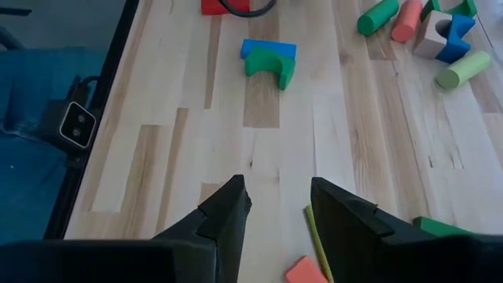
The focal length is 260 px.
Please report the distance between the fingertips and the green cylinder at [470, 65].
approximately 365 mm
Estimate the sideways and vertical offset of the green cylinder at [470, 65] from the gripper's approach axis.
right by 267 mm; up by 34 mm
